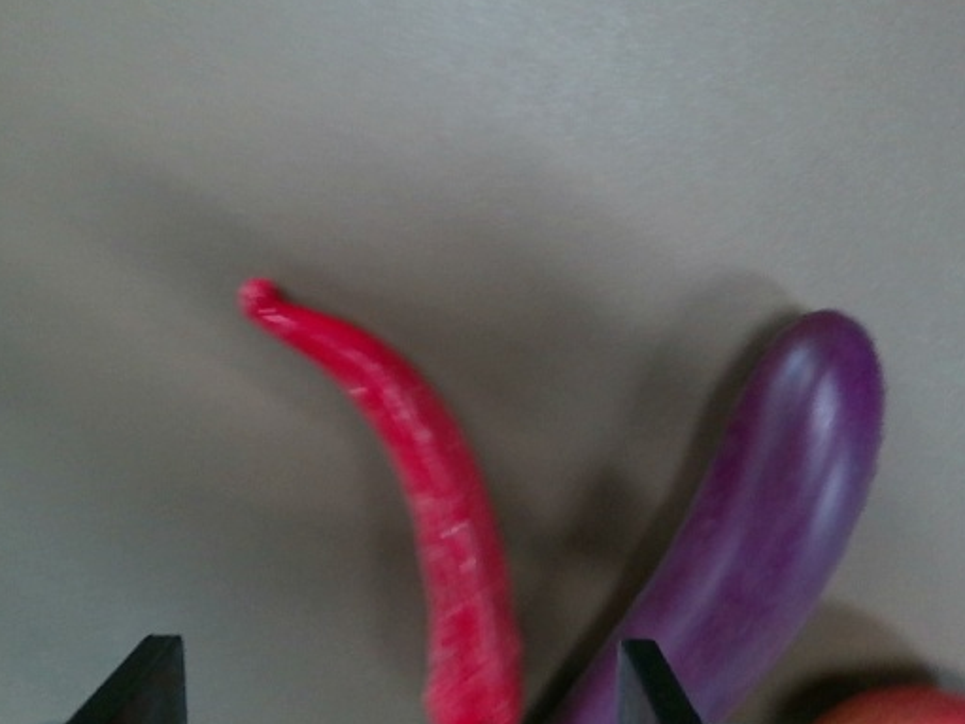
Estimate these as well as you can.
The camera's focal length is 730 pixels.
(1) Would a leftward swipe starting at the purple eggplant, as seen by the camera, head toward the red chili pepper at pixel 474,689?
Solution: Yes.
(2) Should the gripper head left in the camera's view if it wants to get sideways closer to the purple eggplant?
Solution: No.
